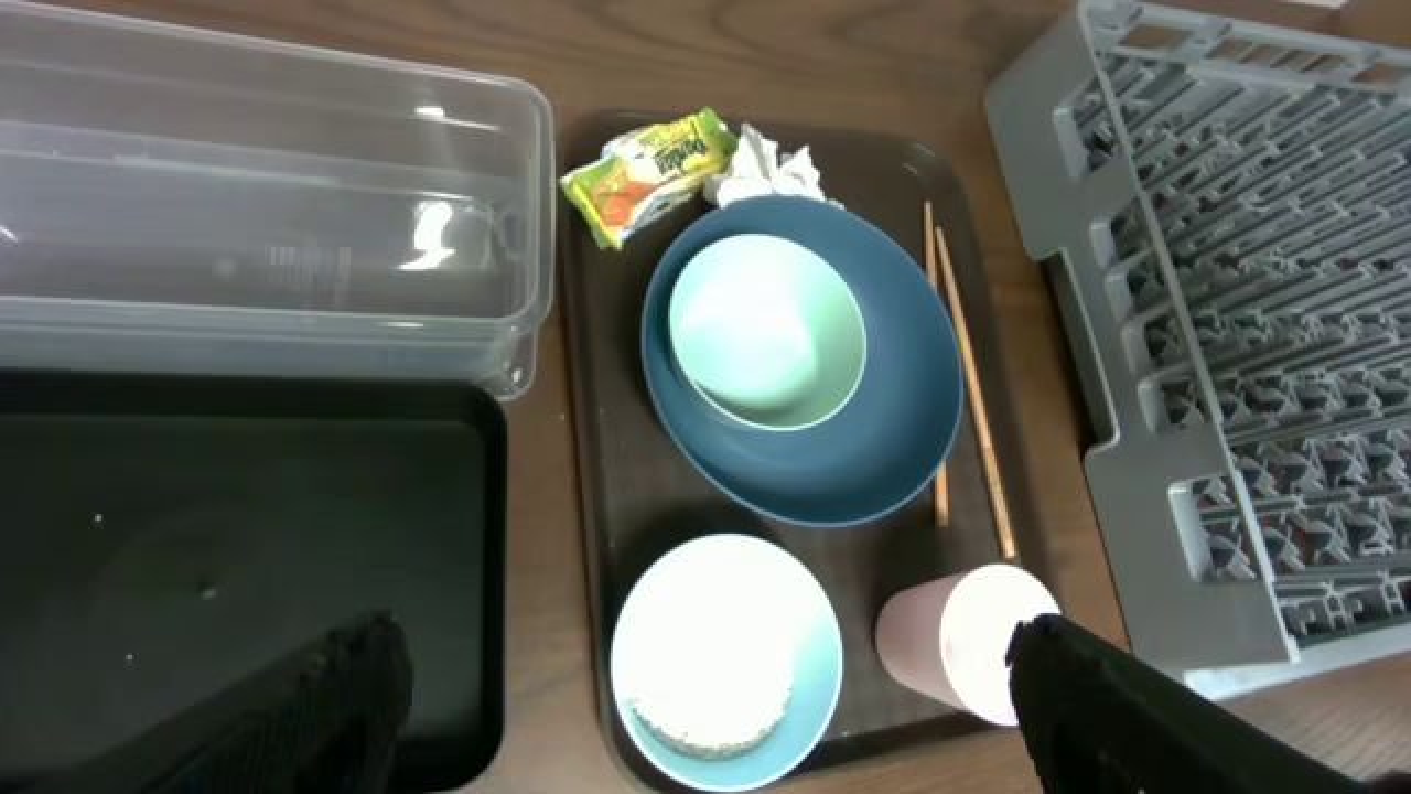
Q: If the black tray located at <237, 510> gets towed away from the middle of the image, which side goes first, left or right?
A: left
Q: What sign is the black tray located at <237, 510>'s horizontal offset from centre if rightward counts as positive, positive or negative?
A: negative
